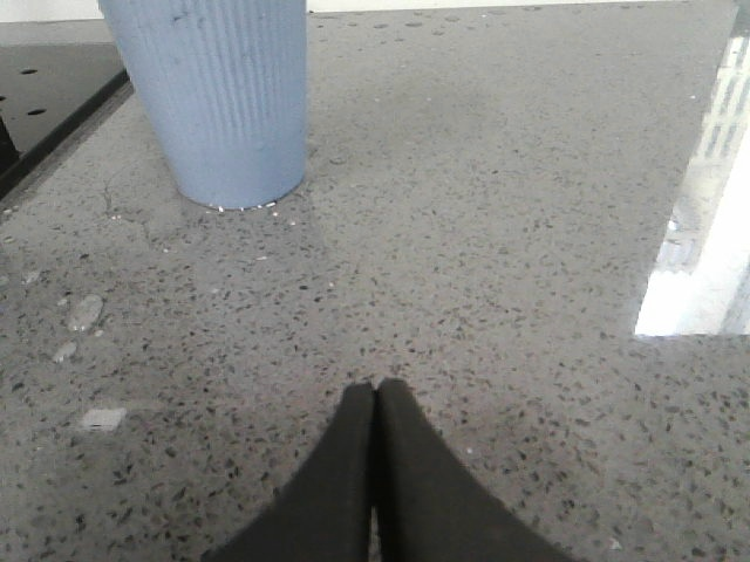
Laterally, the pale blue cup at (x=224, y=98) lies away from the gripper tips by 5.5 cm to the left.
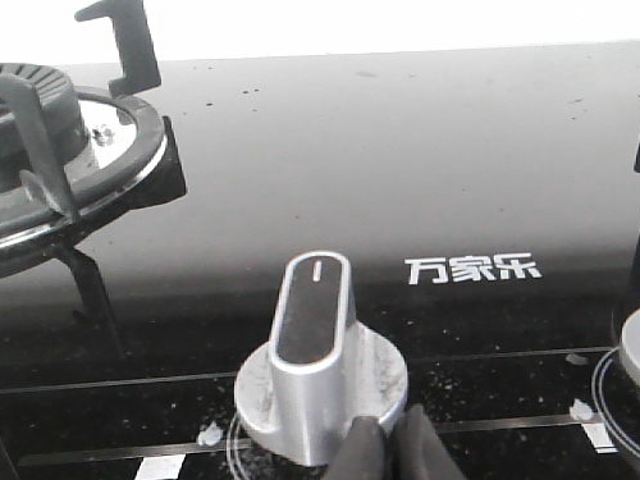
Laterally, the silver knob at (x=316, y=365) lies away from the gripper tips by 1.4 cm to the left.
